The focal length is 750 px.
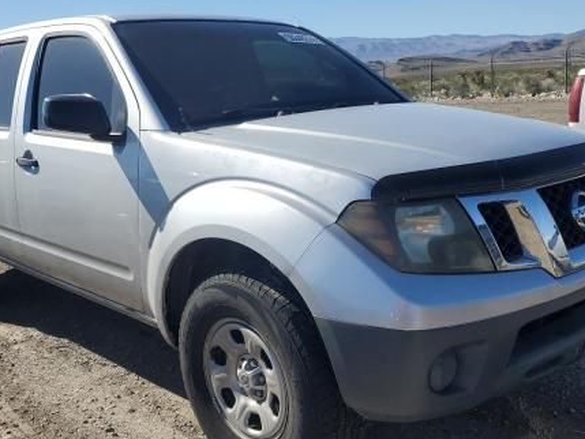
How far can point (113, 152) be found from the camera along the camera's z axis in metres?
3.46

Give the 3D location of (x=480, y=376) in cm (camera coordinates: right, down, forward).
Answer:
(62, 52, 250)

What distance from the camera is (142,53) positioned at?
142 inches

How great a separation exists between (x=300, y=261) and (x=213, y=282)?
0.51 m

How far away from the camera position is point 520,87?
107 ft

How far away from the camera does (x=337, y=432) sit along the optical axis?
2.71 meters

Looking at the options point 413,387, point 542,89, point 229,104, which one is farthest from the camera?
point 542,89

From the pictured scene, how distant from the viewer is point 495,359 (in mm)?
2509

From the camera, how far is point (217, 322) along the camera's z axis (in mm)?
2977

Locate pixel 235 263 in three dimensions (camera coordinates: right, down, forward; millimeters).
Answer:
(-231, 179, 3007)

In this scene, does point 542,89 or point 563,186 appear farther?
point 542,89

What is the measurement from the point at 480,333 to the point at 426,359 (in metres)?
0.20

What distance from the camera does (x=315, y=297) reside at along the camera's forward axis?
2.51 meters

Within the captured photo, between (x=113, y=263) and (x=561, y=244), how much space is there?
6.55ft

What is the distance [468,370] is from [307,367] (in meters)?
0.54

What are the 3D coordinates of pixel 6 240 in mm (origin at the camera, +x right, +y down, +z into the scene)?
(-1732, 127, 4434)

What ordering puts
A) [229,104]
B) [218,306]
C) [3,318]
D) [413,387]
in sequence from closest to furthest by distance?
[413,387]
[218,306]
[229,104]
[3,318]

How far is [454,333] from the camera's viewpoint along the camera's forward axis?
2395 millimetres

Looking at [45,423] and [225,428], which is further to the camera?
[45,423]

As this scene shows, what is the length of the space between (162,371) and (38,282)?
7.95 ft

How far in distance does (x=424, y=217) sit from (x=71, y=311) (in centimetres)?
358

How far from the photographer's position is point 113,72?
3.58 metres

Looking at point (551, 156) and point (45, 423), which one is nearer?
point (551, 156)
